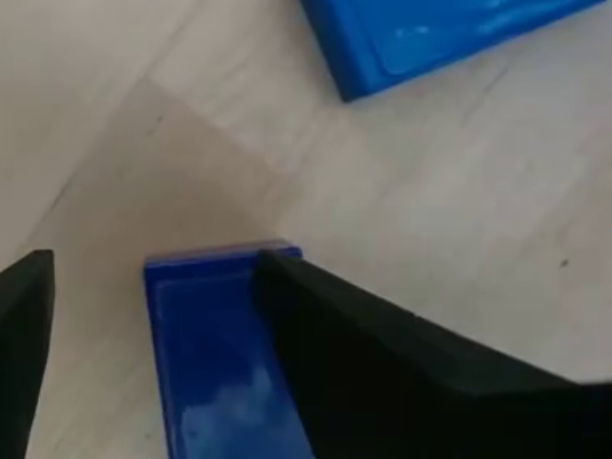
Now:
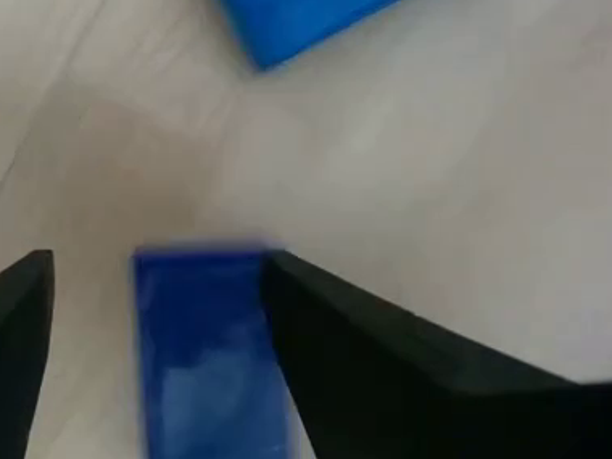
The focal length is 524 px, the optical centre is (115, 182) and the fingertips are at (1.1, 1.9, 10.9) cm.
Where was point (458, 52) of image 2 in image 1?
[566, 100]
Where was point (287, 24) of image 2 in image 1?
[384, 55]
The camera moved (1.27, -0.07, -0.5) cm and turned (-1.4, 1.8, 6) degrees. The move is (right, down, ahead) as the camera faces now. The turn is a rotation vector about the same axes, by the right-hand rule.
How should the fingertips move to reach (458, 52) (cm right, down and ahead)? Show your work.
In image 1: (566, 100)
Lens distortion: small
Without the rotation = (566, 100) rotated by (1.4, -1.8, -6) degrees = (529, 44)
Disparity in x = 529 - 458 = 71 px
Pixels from centre = 529 - 115 = 414 px
Depth = (focal length · move right - pixels from centre · move ahead) / disparity = (524 · 1.27 - 414 · (-0.5)) / 71 = (665.48 - (-207)) / 71 = 872.48 / 71 = 12.3 cm
Right of the camera = (x - centre x) · depth / focal length = (458 - 115) · 12.3 / 524 = 8.1 cm
Down from the camera = (y - centre y) · depth / focal length = (52 - 182) · 12.3 / 524 = -3.1 cm
Offset = (right, down, depth) - fingertips = (8.1, -3.1, 12.3) - (1.1, 1.9, 10.9) = (7.0, -5.0, 1.4) cm
If I closed now, would that point be between the fingertips? no
